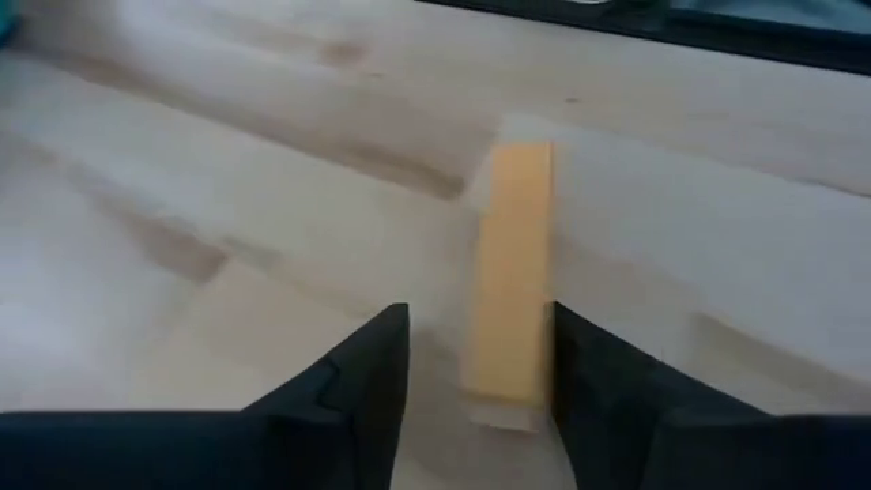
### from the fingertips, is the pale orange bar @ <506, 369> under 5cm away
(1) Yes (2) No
1

